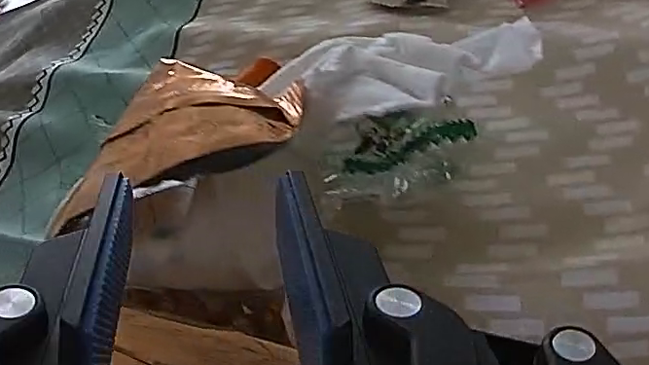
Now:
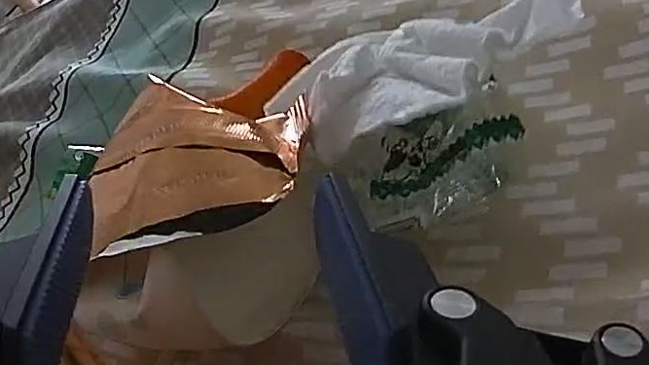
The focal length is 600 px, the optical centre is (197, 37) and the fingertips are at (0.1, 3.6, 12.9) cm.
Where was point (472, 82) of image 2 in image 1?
[438, 92]
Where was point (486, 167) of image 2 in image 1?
[439, 161]
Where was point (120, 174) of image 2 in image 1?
[135, 137]
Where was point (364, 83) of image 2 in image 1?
[347, 78]
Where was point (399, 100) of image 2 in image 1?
[376, 96]
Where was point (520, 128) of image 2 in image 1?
[473, 131]
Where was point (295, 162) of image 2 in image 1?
[296, 122]
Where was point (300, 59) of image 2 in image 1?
[275, 65]
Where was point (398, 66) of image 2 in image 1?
[378, 68]
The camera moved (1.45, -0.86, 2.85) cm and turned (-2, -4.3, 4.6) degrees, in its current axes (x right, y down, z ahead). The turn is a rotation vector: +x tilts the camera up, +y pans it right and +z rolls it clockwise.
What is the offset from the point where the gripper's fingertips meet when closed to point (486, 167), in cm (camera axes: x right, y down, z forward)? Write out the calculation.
Same point in image 1: (439, 161)
Lens distortion: too large to triangulate
Depth ≈ 13.9 cm
Right of the camera ≈ 7.4 cm
Down from the camera ≈ 3.4 cm
From the fingertips = (right, down, depth) − fingertips = (7.4, 3.4, 13.9) − (0.1, 3.6, 12.9) = (7.3, -0.2, 1.0) cm
Between the fingers? no
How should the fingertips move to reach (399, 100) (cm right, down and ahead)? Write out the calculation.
Same point in image 1: (376, 96)
Lens distortion: small
Corrected for the turn = (376, 96) rotated by (2, 4.3, -4.6) degrees = (429, 59)
Shift in y = 59 − 100 = -41 px
Pixels from centre = 59 − 37 = 22 px
Depth = (focal length × move down − pixels from centre × move ahead) / shift = (600 × (-0.86) − 22 × 2.85) / (-41) = (-516 − 62.7) / (-41) = -578.7 / (-41) = 14.1 cm
Right of the camera ≈ 5.0 cm
Down from the camera ≈ 1.6 cm
From the fingertips = (right, down, depth) − fingertips = (5.0, 1.6, 14.1) − (0.1, 3.6, 12.9) = (4.9, -2.0, 1.2) cm
Between the fingers? no
